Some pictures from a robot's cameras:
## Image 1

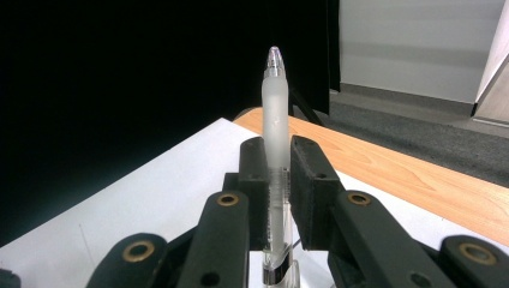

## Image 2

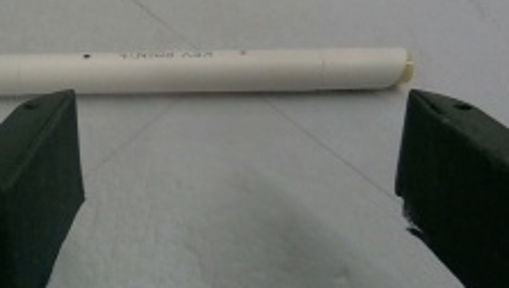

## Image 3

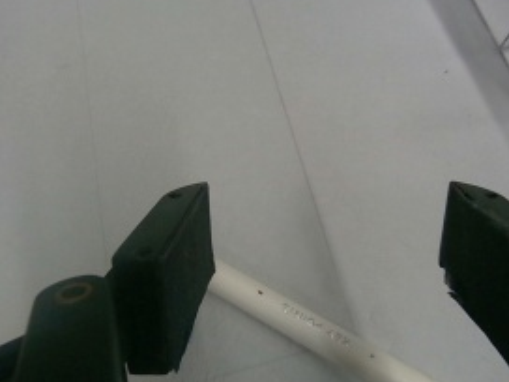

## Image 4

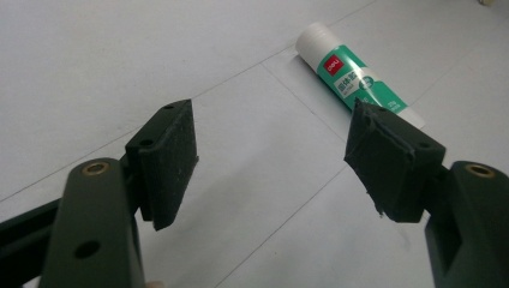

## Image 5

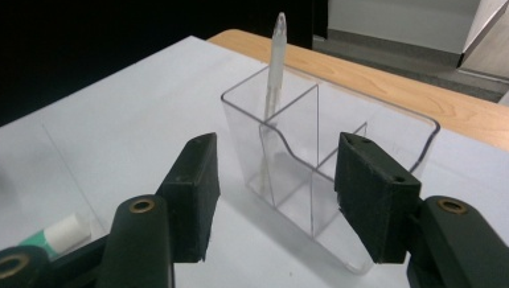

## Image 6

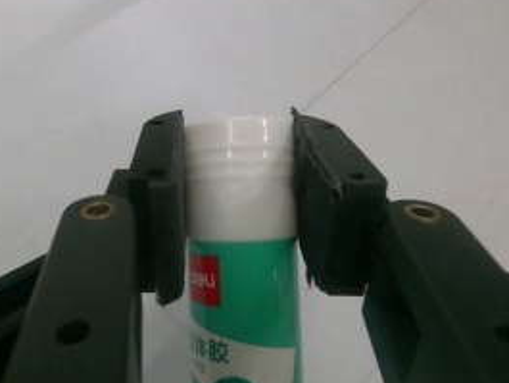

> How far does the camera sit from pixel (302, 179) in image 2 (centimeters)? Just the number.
14.7
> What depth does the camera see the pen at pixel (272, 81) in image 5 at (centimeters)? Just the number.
22.3
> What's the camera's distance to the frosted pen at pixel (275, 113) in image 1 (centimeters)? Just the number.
9.7
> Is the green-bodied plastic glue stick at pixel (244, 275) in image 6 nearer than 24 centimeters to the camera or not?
Yes.
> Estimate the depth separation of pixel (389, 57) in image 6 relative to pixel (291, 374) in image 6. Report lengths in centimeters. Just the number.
12.0
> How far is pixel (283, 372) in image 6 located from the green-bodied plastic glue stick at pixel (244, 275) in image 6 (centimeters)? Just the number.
2.4
